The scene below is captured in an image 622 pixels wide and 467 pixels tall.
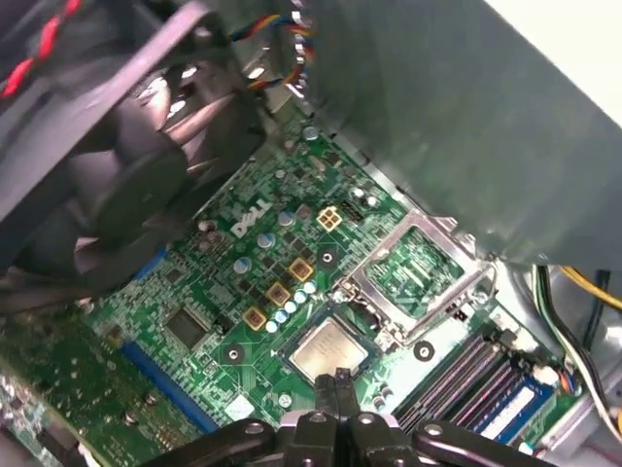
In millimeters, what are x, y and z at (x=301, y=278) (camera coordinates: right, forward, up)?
(-5, 208, -22)

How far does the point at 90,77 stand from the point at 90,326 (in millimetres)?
166

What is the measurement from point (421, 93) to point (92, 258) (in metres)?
0.132

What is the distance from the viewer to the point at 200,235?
0.215m

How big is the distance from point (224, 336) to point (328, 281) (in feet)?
0.214

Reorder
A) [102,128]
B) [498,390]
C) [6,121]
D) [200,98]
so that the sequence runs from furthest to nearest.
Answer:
[498,390], [200,98], [102,128], [6,121]

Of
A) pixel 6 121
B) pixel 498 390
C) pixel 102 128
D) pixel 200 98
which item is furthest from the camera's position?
pixel 498 390

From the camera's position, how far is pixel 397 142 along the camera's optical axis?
170 millimetres

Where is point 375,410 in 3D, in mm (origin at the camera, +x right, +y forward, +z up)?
(36, 212, -95)

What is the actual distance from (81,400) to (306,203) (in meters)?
0.139

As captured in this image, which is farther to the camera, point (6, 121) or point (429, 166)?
point (429, 166)

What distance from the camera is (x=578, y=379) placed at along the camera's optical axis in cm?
20.5

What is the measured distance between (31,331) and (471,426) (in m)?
0.218

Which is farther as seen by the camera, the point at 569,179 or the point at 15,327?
the point at 15,327

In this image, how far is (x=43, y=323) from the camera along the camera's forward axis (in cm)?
17.4

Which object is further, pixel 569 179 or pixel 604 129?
pixel 569 179

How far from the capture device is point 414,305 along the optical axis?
21.4 centimetres

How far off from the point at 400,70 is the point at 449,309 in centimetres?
13.9

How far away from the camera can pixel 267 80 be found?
0.184 m

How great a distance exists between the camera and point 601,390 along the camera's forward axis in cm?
20.0

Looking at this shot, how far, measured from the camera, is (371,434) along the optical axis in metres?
0.101

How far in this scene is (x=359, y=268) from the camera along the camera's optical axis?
21.4cm

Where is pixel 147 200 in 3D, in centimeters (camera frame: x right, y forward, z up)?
(-5.3, 12.4, 1.2)
